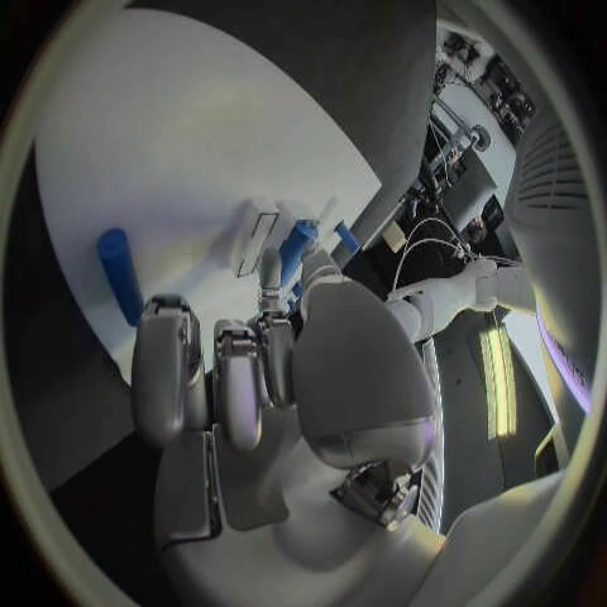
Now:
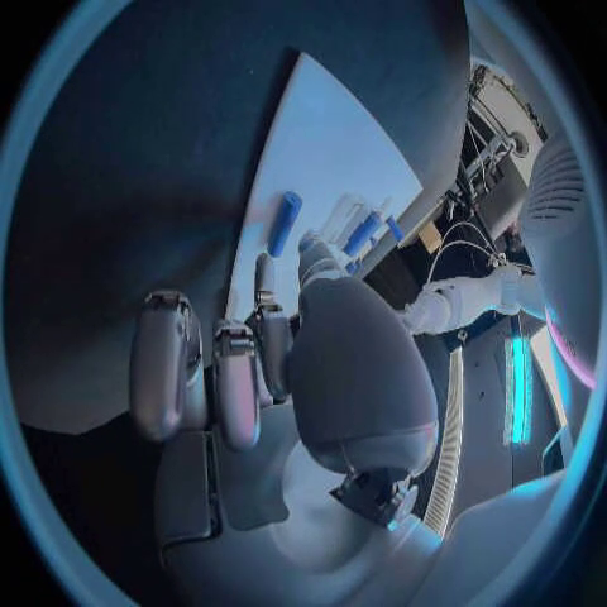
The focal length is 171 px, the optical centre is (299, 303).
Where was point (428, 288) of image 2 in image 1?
[394, 297]
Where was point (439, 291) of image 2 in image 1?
[407, 299]
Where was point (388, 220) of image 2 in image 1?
[339, 226]
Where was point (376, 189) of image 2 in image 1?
[307, 186]
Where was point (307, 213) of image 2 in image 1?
[182, 244]
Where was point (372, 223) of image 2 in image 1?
[301, 237]
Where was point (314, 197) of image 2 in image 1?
[181, 220]
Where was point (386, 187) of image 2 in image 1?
[326, 183]
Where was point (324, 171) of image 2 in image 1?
[179, 173]
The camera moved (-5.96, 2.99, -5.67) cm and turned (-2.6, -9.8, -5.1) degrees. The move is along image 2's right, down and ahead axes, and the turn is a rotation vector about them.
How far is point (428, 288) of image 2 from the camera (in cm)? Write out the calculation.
Match in image 1: (394, 297)
Lens distortion: too large to triangulate
Estimated depth: about 37.8 cm
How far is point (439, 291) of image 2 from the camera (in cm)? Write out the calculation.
Match in image 1: (407, 299)
Lens distortion: too large to triangulate
Estimated depth: about 35.8 cm
